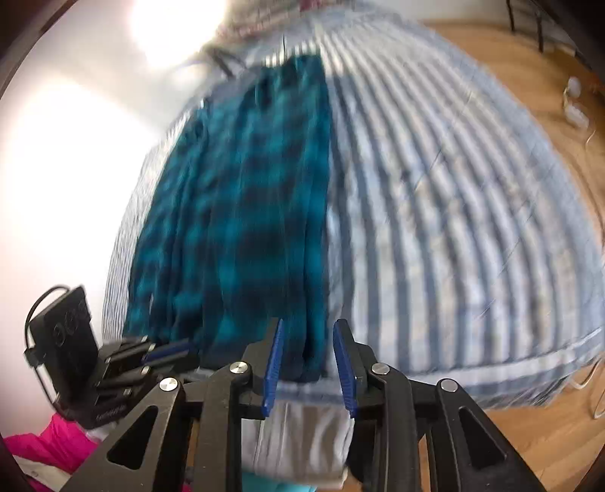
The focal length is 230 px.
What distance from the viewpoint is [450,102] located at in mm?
183

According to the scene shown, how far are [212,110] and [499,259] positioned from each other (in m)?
0.609

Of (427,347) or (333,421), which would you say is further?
(333,421)

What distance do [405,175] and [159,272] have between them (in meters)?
0.352

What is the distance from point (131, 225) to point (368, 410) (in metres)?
0.696

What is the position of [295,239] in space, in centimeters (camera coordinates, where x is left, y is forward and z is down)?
(0.7, 20.6, -1.8)

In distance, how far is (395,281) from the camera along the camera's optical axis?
0.170 meters

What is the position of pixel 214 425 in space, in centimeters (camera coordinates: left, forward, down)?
(2.4, 4.9, 4.5)

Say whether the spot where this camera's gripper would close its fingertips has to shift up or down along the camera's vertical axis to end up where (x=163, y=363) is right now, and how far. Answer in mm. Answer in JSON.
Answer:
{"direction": "down", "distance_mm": 53}

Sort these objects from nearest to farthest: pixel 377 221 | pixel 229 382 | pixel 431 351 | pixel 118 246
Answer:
pixel 229 382
pixel 431 351
pixel 377 221
pixel 118 246

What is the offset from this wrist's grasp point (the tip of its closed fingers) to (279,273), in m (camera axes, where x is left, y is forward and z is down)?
(0.023, 0.079, -0.025)

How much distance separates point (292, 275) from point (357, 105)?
0.224 m

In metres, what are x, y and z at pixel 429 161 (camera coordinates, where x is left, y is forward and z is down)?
(-0.118, 0.182, -0.092)

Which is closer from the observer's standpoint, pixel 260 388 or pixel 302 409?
pixel 260 388

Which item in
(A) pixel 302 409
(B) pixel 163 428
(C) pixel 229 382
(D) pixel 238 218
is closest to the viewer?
(B) pixel 163 428

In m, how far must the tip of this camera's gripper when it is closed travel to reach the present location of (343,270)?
0.077

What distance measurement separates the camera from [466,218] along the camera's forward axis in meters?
0.155

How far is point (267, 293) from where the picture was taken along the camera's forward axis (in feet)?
0.690

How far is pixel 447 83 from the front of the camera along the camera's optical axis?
0.622ft

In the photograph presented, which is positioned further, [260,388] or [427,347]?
[427,347]

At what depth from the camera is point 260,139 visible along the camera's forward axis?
287 millimetres

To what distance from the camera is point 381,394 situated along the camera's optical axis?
66mm

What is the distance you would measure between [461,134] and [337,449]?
48.4 centimetres

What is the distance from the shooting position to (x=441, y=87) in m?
0.192

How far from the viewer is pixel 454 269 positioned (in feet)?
0.493

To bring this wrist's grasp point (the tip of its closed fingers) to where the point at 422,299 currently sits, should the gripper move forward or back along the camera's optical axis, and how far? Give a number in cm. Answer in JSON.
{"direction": "forward", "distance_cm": 2.7}

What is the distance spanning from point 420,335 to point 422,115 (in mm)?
223
